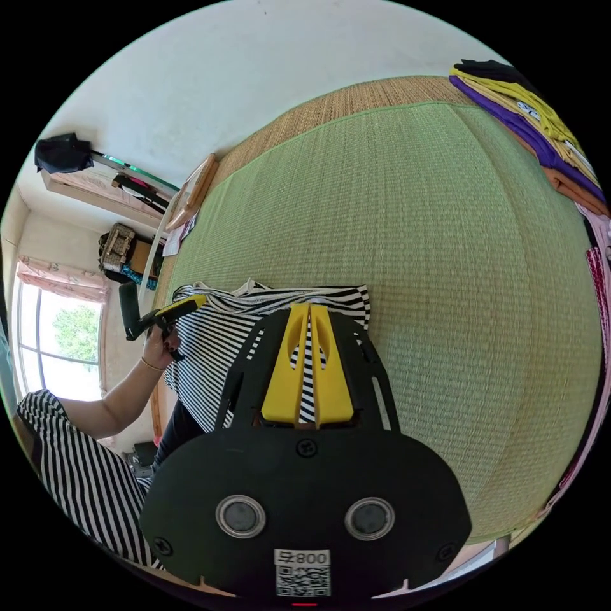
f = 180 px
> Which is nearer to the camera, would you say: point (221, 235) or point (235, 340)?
point (235, 340)
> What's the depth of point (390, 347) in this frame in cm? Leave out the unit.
19.3
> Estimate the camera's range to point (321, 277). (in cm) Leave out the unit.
26.3
